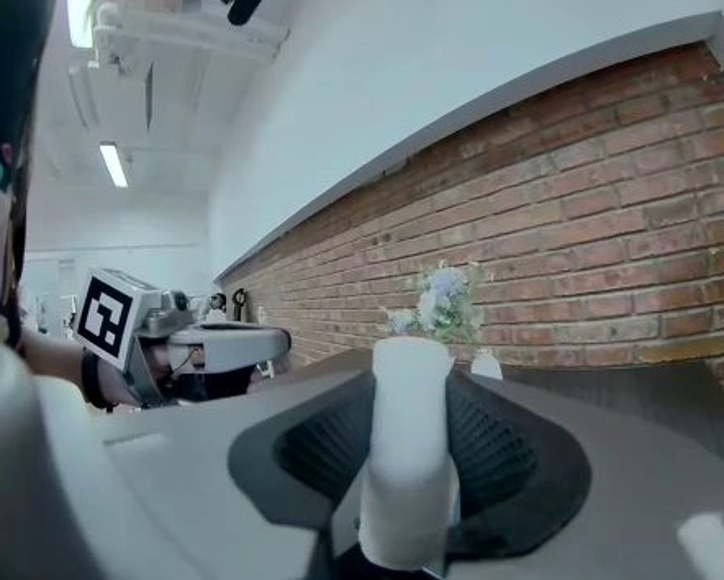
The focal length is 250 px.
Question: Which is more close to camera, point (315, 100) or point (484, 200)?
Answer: point (484, 200)

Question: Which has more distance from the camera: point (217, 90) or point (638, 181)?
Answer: point (217, 90)

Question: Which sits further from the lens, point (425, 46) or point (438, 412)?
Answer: point (425, 46)

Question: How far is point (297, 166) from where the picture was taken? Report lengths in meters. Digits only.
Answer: 1.104

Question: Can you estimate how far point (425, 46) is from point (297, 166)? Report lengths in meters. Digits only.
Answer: 0.798

